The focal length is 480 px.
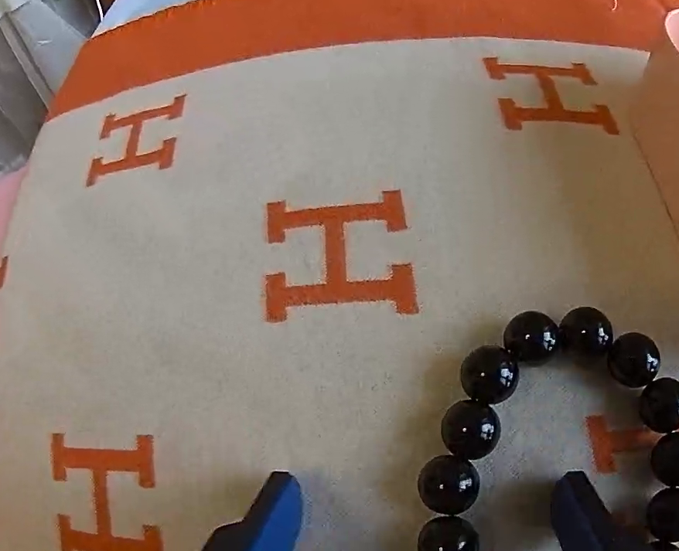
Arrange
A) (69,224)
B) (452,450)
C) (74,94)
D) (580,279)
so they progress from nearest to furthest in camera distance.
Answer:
(452,450), (580,279), (69,224), (74,94)

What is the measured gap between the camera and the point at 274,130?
0.179 m

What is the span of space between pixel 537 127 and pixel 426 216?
5.9cm

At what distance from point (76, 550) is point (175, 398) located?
6.6 centimetres

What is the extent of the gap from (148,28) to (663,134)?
26.8cm

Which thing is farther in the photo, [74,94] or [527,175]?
[74,94]

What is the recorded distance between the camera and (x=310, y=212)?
6.22 inches

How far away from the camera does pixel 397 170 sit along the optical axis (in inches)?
6.30

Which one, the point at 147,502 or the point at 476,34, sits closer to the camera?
the point at 147,502

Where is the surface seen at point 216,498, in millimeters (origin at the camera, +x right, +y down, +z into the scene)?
(-38, 62, 123)

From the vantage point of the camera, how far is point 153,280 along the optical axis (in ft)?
0.520

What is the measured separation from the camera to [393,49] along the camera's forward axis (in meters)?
0.191

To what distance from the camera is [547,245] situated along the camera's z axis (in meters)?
0.138

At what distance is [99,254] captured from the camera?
170 mm

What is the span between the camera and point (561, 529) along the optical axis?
0.299 ft

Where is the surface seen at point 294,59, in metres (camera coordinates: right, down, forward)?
(-0.023, -0.098, 0.198)

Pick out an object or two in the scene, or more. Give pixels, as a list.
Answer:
- black bracelet [448,484]

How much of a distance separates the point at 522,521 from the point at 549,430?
0.086 feet
